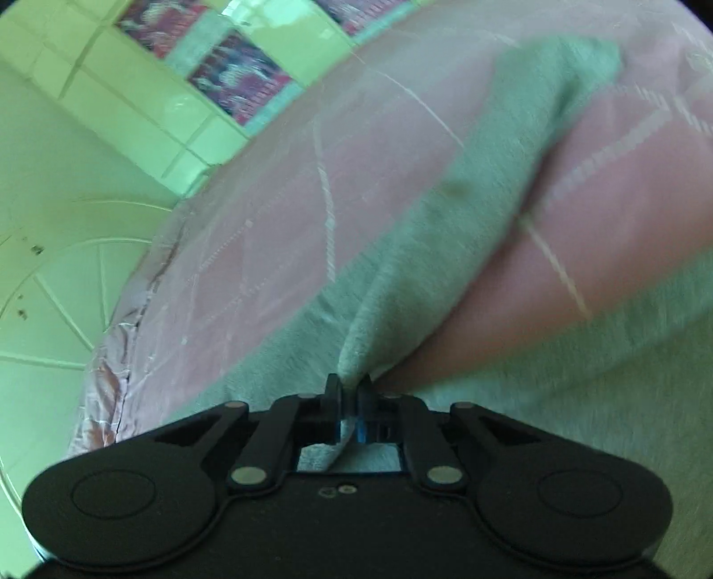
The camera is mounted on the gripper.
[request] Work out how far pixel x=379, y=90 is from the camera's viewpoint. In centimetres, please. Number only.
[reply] 46.0
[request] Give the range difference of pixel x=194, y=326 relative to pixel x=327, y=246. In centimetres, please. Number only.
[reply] 13.8
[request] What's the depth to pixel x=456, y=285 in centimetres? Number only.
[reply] 14.8
